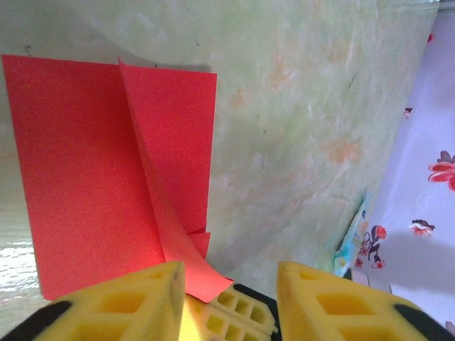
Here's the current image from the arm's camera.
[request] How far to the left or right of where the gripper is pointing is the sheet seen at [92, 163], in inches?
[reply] left by 2.4
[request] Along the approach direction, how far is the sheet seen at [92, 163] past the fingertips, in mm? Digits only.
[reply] 39
